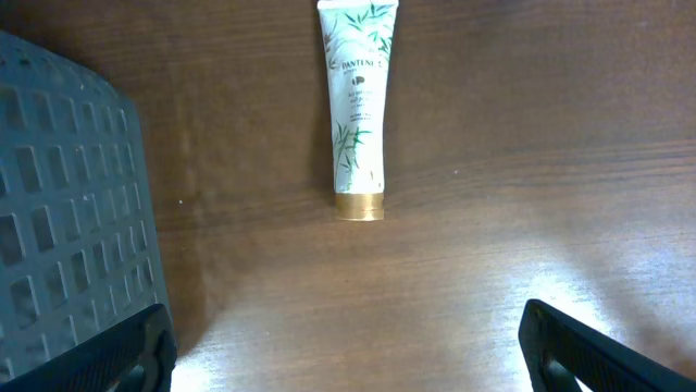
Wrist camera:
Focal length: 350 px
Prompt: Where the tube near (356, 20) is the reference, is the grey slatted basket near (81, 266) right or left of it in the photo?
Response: left

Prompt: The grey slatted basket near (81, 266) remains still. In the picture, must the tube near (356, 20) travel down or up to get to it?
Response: down

